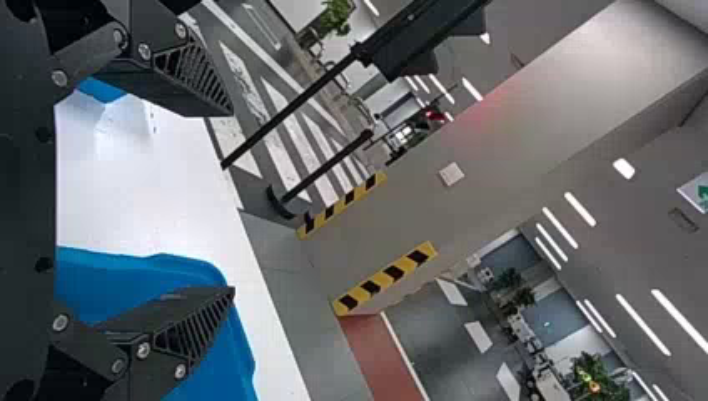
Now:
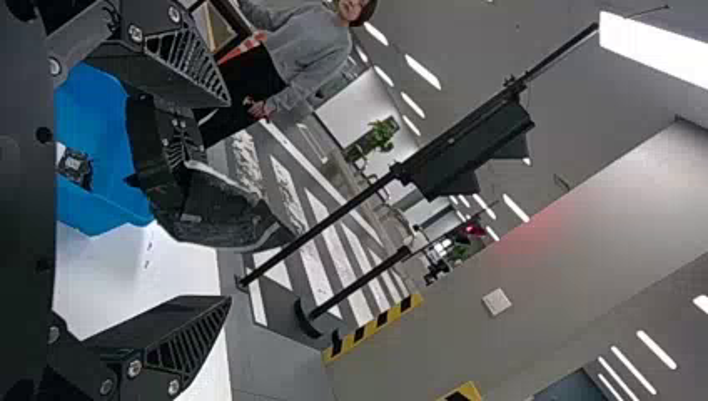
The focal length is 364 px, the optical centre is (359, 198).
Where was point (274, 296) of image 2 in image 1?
[246, 183]
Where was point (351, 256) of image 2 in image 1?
[314, 145]
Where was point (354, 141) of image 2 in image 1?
[308, 23]
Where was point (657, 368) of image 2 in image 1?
[580, 226]
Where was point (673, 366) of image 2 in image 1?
[593, 223]
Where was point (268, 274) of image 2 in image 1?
[236, 164]
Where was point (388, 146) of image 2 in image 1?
[344, 28]
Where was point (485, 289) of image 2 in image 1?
[441, 164]
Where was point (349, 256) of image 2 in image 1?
[313, 145]
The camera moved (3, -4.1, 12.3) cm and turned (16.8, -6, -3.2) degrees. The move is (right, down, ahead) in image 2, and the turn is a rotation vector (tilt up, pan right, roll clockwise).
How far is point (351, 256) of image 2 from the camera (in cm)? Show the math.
In image 1: (314, 145)
Lens distortion: small
Corrected for the turn = (314, 145) rotated by (-16.8, 6, 3.2) degrees = (353, 251)
Disparity in y = 251 - 256 = -5 px, too small to triangulate
Estimated depth ≈ 501.4 cm
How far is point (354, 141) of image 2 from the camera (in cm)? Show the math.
In image 1: (308, 23)
Lens distortion: small
Corrected for the turn = (308, 23) rotated by (-16.8, 6, 3.2) degrees = (356, 141)
Disparity in x = 356 - 354 = 2 px, too small to triangulate
Estimated depth ≈ 774.4 cm
